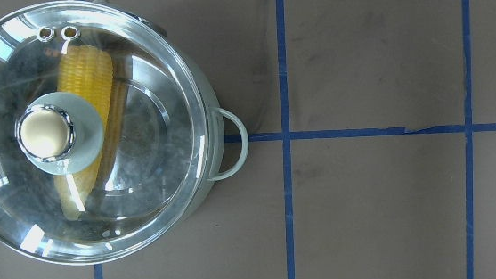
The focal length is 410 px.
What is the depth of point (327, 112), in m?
0.522
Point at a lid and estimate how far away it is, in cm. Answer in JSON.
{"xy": [119, 133], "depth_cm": 44.2}
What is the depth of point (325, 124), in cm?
52.3
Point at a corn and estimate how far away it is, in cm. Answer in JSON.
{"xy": [86, 66], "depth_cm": 41.5}
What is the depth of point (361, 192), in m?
0.531
